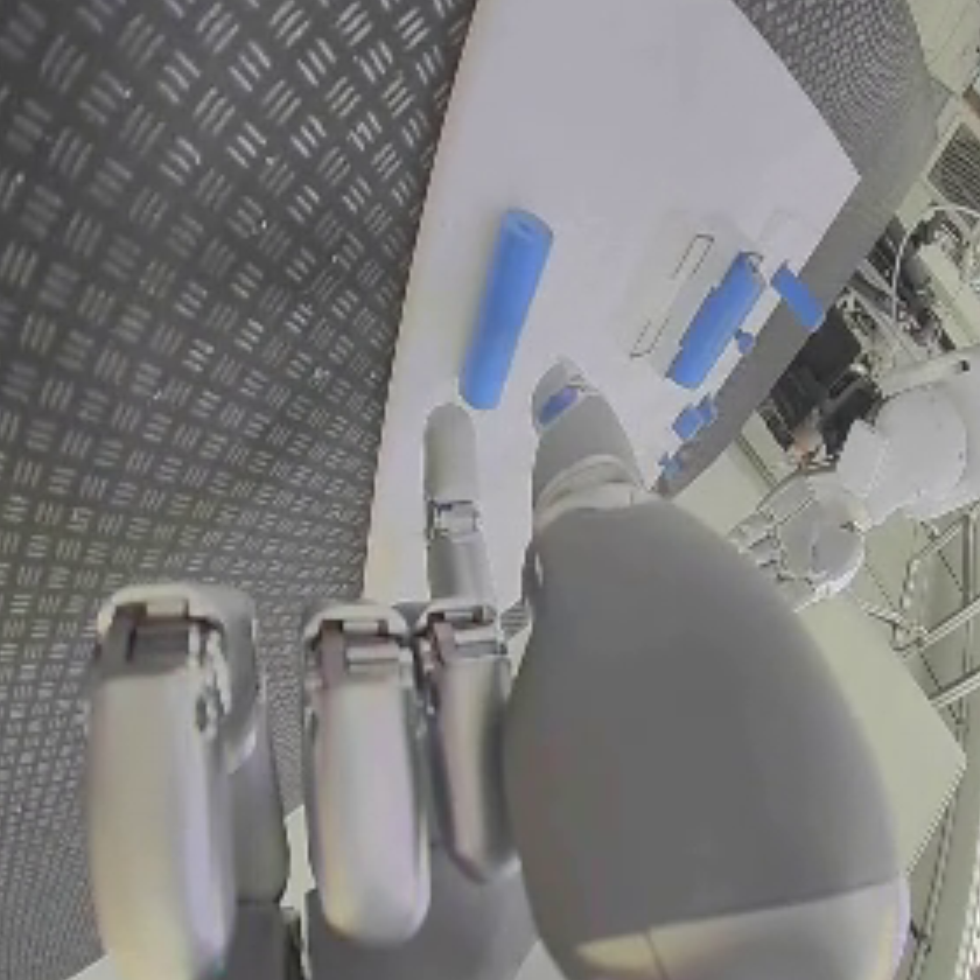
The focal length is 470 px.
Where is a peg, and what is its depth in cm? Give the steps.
Position in the image: (505, 306)
Opposite edges: (482, 406), (528, 216)
Apparent size = sqrt((528 - 482)^2 + (406 - 216)^2) = 195 px
Physical size ≈ 5.0 cm
Distance from the camera = focal length * physical size / apparent size = 470 * 5.0 / 195 = 12.1 cm
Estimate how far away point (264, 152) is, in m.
0.068
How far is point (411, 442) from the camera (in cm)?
16.3
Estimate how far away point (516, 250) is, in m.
0.112
